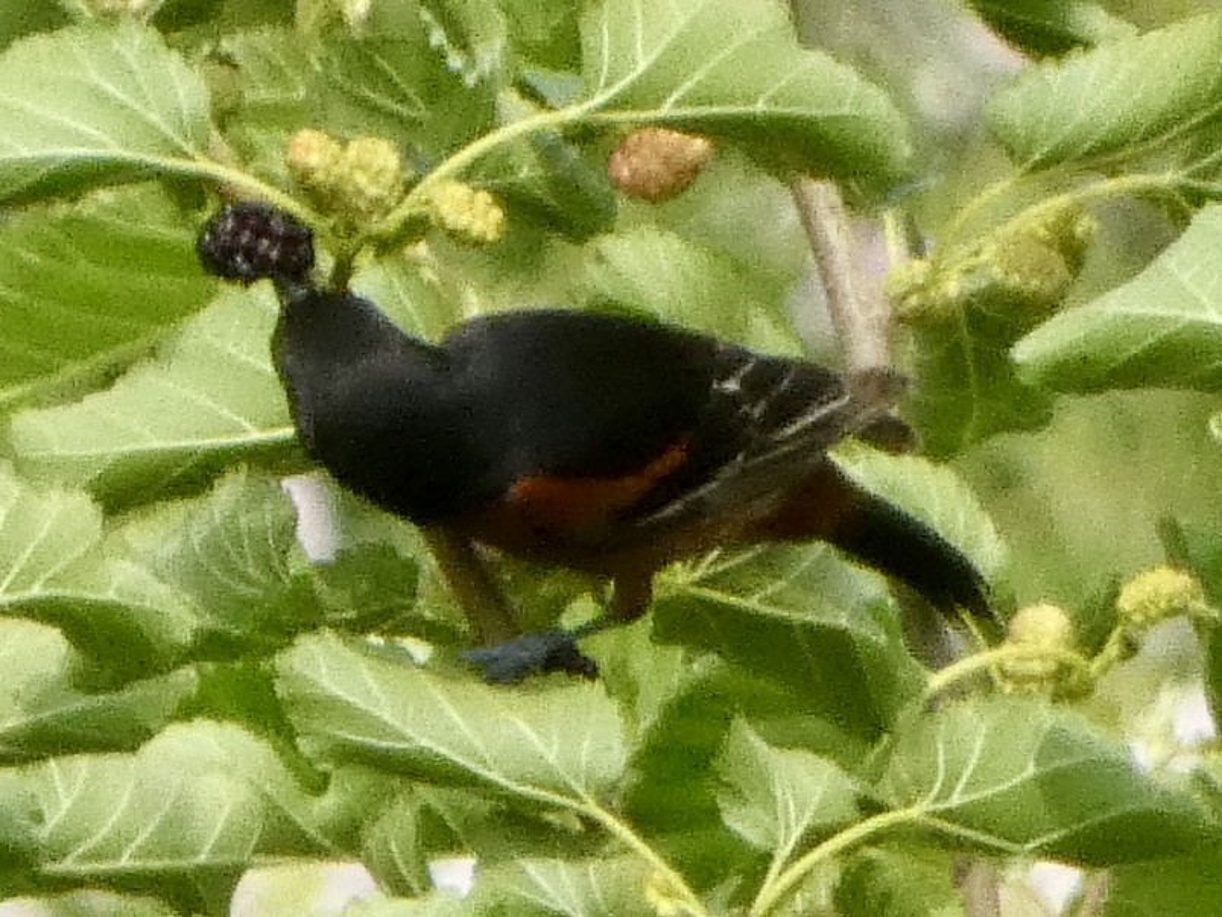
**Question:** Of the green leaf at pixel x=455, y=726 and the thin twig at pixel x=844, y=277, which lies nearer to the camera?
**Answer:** The green leaf

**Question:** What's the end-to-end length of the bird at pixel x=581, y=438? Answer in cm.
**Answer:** ~17.0 centimeters

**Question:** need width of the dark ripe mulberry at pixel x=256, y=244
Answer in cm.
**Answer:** ~1.4 centimeters

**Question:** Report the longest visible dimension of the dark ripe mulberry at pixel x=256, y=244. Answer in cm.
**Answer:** ~2.0 centimeters

